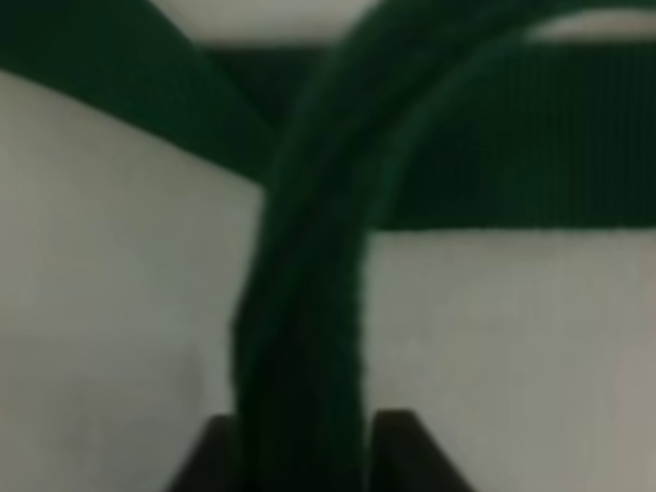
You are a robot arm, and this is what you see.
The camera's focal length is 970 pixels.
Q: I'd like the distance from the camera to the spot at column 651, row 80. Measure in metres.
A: 0.244 m.
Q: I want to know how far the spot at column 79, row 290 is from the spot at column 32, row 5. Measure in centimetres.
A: 7.2 cm.
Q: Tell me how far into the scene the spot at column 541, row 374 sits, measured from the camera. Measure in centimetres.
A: 27.1 cm.
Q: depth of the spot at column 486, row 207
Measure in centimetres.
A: 25.1 cm.
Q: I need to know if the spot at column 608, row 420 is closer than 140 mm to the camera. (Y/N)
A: N.
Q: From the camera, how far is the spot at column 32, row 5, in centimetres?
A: 22.8 cm.
